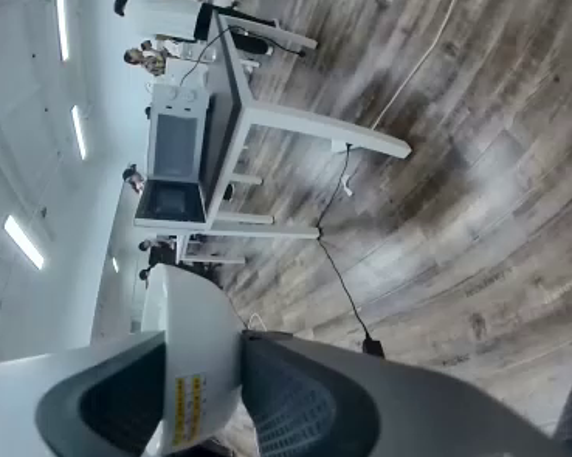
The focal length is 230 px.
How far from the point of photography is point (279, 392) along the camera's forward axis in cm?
7.9

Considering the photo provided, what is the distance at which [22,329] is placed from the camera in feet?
6.542

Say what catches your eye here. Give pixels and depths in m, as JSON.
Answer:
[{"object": "microwave", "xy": [177, 149], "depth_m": 0.906}]

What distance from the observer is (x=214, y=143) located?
75.6 centimetres

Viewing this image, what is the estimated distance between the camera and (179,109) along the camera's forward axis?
820mm

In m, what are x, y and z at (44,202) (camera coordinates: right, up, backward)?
(-4.346, 0.435, -2.749)

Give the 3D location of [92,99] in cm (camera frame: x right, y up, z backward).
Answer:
(-398.5, 284.4, -340.4)

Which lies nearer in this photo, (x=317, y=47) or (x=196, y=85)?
(x=196, y=85)

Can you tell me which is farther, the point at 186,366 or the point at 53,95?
the point at 53,95

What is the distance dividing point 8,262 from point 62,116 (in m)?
3.029

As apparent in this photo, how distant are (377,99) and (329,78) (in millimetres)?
470

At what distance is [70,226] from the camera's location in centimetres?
321.2

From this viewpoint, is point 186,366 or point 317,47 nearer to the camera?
point 186,366

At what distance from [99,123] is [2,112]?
289.6 centimetres

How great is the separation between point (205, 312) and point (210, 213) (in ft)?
3.032

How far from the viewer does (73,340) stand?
8.229ft

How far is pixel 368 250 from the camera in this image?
1.151 m

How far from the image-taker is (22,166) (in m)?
2.016
